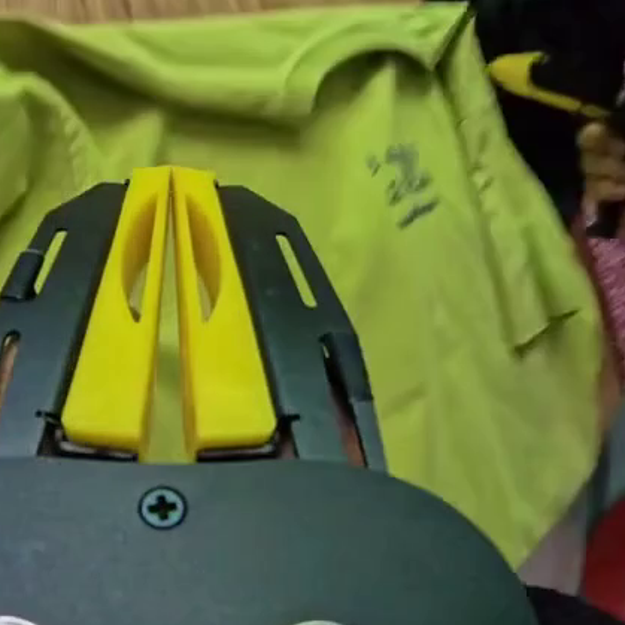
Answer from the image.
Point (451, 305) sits 37.0 centimetres from the camera.
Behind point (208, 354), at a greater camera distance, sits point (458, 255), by 30.7 centimetres.
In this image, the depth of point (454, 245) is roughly 38.3 centimetres.
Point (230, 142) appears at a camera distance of 25.5 centimetres.
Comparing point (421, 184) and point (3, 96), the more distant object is point (421, 184).
